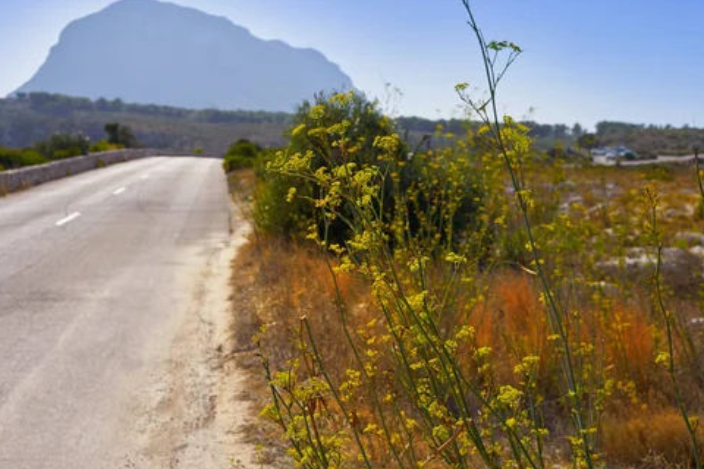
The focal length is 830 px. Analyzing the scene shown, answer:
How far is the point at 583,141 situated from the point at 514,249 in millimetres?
4313

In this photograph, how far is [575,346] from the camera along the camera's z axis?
496 centimetres

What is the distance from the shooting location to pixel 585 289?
7806 mm

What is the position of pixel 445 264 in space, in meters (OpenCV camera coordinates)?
(0.95, 0.31, 8.55)

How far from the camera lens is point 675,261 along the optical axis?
12.5 meters

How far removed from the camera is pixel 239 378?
6.59 metres

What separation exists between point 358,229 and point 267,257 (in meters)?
7.77

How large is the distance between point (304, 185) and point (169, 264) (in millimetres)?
2646

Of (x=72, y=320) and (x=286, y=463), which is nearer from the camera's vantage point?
(x=286, y=463)

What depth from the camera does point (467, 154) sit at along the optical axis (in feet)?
25.2

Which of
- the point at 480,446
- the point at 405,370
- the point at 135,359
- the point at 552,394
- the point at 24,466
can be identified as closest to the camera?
the point at 480,446

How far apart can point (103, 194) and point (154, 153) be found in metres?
41.3

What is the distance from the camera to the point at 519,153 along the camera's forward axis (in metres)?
2.82

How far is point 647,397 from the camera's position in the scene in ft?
18.8

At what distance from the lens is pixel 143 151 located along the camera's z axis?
5654 centimetres

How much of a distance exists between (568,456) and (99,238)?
11.0 meters

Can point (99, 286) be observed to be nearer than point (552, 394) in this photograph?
No

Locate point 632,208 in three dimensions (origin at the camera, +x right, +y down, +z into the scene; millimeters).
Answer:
(6695, -616, 20109)

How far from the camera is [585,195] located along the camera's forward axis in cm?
2131

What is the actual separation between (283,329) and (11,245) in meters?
7.51

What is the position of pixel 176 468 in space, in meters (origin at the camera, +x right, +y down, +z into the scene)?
(-1.04, 1.39, 4.92)

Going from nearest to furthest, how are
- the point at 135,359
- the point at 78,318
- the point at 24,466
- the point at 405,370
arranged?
the point at 405,370
the point at 24,466
the point at 135,359
the point at 78,318

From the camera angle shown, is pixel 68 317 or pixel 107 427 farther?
pixel 68 317
